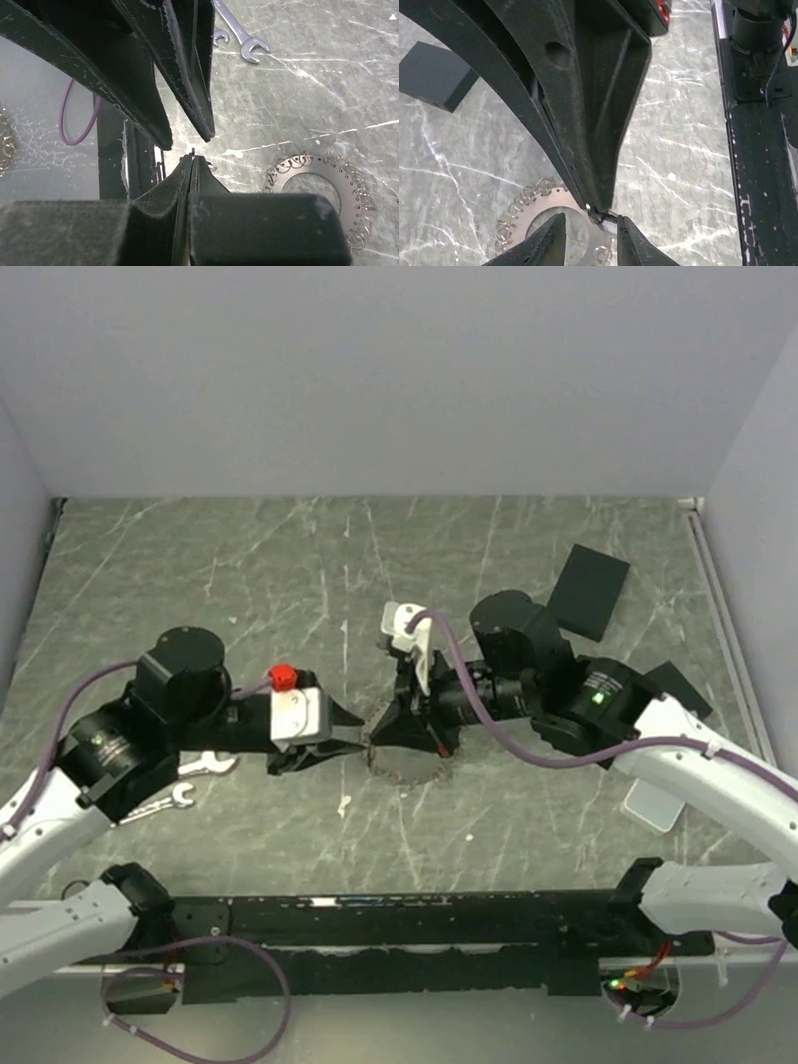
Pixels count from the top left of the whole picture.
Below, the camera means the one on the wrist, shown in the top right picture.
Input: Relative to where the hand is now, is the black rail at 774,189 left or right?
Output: right
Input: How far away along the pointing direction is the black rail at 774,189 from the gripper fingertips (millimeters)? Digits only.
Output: 164
